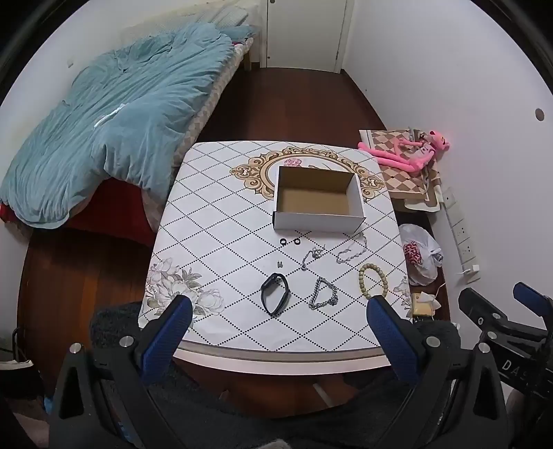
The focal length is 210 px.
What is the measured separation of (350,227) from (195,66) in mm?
899

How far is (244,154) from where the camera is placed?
0.553 metres

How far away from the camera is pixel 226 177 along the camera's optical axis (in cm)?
51.3

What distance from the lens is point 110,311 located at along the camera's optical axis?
311 millimetres

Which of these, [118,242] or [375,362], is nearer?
[375,362]

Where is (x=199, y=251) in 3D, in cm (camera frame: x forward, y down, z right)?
(42.1, 3.5, -16.3)

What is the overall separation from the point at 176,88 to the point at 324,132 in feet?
3.397

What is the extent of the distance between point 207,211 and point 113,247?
32.62 inches

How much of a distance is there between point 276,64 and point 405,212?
2.147 metres

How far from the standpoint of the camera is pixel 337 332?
35.9cm

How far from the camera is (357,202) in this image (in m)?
0.426

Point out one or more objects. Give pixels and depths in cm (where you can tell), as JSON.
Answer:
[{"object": "small table", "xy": [224, 221], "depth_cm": 45.5}, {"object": "wooden bead bracelet", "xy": [371, 281]}, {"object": "empty cardboard box", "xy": [287, 221], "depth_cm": 41.9}, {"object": "black watch band", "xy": [274, 293]}, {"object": "teal duvet", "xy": [114, 128], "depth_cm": 36.9}, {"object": "heavy silver chain", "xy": [323, 294]}]

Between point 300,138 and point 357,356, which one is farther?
point 300,138

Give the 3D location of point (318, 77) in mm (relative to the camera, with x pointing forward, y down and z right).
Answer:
(1818, -1718, 438)

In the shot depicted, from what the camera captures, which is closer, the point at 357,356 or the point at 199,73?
the point at 357,356

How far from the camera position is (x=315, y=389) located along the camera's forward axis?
1.937 ft

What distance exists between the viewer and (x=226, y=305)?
37.5 cm

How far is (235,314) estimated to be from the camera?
1.212 ft
